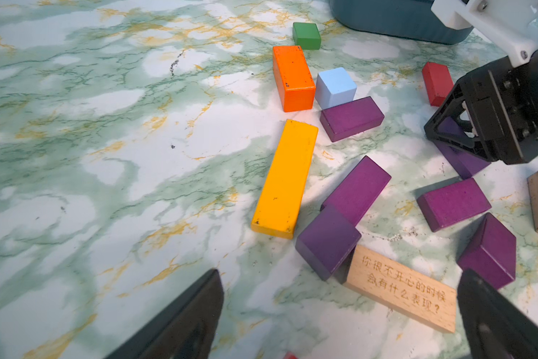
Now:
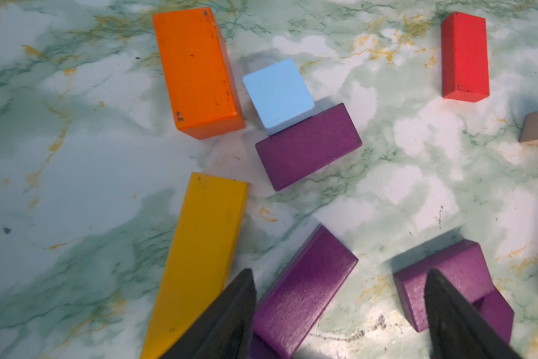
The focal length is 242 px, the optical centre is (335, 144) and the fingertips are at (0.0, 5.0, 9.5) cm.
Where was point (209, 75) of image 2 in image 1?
[301, 70]
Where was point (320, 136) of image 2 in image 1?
[360, 109]
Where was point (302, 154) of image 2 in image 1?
[350, 117]
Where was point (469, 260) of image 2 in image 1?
[469, 186]
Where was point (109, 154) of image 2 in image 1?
[234, 115]
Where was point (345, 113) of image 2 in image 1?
[372, 101]
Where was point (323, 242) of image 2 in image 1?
[367, 163]
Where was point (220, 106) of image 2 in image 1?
[307, 82]
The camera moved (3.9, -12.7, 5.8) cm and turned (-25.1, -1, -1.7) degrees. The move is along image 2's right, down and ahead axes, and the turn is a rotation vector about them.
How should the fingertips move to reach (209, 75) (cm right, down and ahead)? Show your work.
Same point in image 1: (301, 70)
Lens distortion: small
With the camera's turn undone = (301, 70) rotated by (25.1, 1, 1.7) degrees = (301, -76)
Disparity in y = -76 - 75 = -151 px
Pixels from centre = -76 - 144 = -220 px
Depth = (focal length × move down - pixels from centre × move ahead) / disparity = (242 × (-12.7) - (-220) × 5.8) / (-151) = (-3073.4 - (-1276)) / (-151) = -1797.4 / (-151) = 11.9 cm
Right of the camera ≈ -6.2 cm
Down from the camera ≈ -3.2 cm
From the fingertips = (right, down, depth) - fingertips = (-6.2, -3.2, 11.9) - (0.0, 5.0, 9.5) = (-6.2, -8.2, 2.4) cm
Would the fingertips close on that exact spot? no
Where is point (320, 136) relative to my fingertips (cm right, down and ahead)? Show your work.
Same point in image 1: (360, 109)
Lens distortion: small
With the camera's turn undone = (360, 109) rotated by (25.1, 1, 1.7) degrees = (372, -14)
Disparity in y = -14 - 136 = -150 px
Pixels from centre = -14 - 144 = -158 px
Depth = (focal length × move down - pixels from centre × move ahead) / disparity = (242 × (-12.7) - (-158) × 5.8) / (-150) = (-3073.4 - (-916.4)) / (-150) = -2157 / (-150) = 14.4 cm
Right of the camera = (x - centre x) × depth / focal length = (320 - 335) × 14.4 / 242 = -0.9 cm
Down from the camera = (y - centre y) × depth / focal length = (136 - 144) × 14.4 / 242 = -0.5 cm
From the fingertips = (right, down, depth) - fingertips = (-0.9, -0.5, 14.4) - (0.0, 5.0, 9.5) = (-0.9, -5.5, 4.9) cm
Would the fingertips close on that exact spot? no
